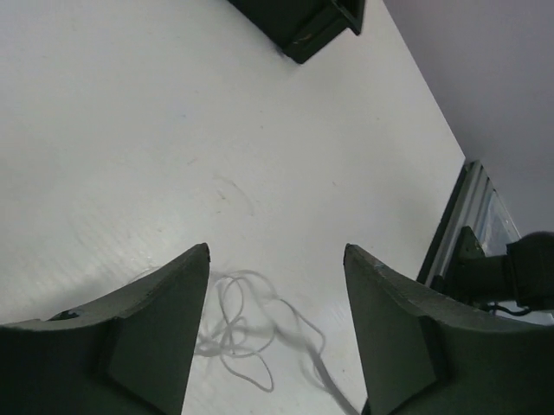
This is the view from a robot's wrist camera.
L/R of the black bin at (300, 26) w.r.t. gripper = right
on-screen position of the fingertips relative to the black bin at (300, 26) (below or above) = below
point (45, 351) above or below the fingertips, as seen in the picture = below
